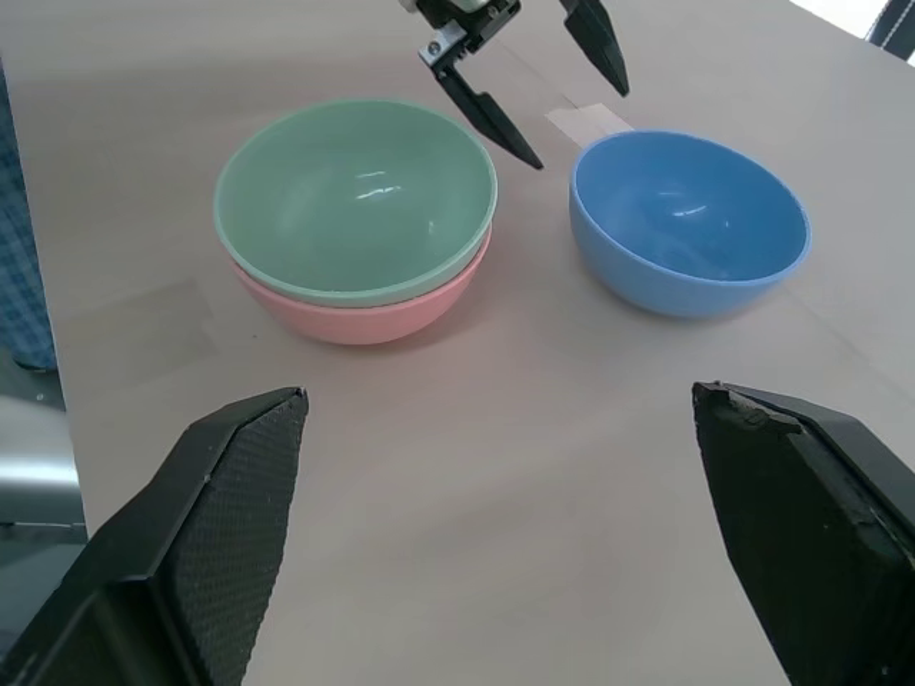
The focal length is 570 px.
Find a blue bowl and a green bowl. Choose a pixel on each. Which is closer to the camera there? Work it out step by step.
Blue bowl: at (688, 229), depth ≈ 36.7 cm
Green bowl: at (358, 203), depth ≈ 32.9 cm
Comparison: 32.9 < 36.7
Answer: green bowl
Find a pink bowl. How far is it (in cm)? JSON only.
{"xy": [389, 322], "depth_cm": 25.8}
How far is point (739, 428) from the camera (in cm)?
8.4
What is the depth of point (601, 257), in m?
0.295
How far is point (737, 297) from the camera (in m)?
0.278
